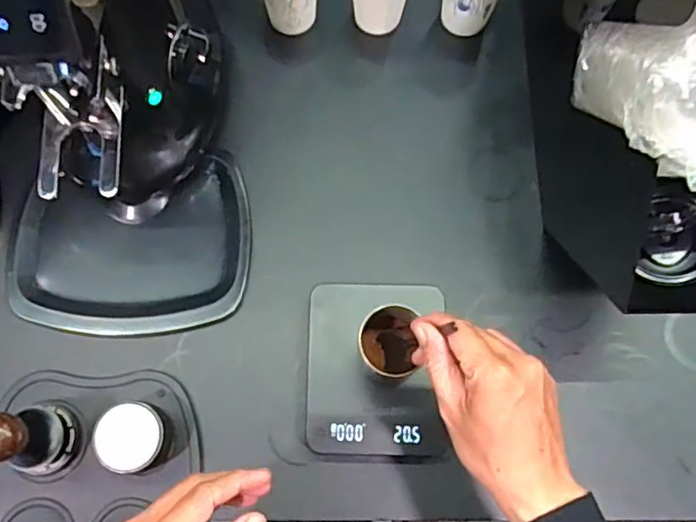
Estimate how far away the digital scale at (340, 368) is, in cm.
55.6
